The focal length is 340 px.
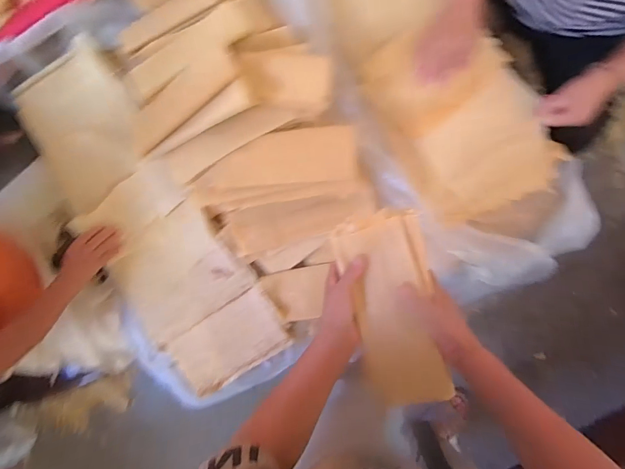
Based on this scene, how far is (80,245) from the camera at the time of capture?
0.78m

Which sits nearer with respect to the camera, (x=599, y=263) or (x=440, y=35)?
(x=440, y=35)

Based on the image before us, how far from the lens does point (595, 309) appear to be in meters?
1.15

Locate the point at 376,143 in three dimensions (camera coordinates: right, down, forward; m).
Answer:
(0.128, -0.184, 0.691)

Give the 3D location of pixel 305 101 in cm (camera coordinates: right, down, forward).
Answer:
(-1.3, -24.8, 64.1)

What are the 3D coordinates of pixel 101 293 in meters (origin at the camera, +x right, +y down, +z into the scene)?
(-0.521, 0.145, 0.847)

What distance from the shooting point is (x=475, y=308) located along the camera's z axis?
119.3 centimetres

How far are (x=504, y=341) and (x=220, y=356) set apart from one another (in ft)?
3.19

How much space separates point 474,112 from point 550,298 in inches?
30.97

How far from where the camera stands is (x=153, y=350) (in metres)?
0.81

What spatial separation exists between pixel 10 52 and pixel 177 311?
681 mm

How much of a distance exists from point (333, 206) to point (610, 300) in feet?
3.57

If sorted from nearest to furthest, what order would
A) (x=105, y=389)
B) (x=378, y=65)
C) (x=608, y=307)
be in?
(x=378, y=65) → (x=608, y=307) → (x=105, y=389)

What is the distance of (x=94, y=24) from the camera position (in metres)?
0.78

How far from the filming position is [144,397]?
1361mm

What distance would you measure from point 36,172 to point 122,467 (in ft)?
3.94

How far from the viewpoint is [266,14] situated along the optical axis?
720 millimetres

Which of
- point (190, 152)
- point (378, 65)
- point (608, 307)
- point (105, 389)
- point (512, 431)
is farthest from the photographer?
point (105, 389)

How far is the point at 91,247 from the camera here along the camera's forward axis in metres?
0.79

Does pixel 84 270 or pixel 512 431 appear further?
pixel 84 270

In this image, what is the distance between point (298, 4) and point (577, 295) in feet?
4.04

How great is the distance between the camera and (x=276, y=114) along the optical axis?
2.112 ft

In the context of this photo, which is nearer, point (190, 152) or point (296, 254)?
point (190, 152)
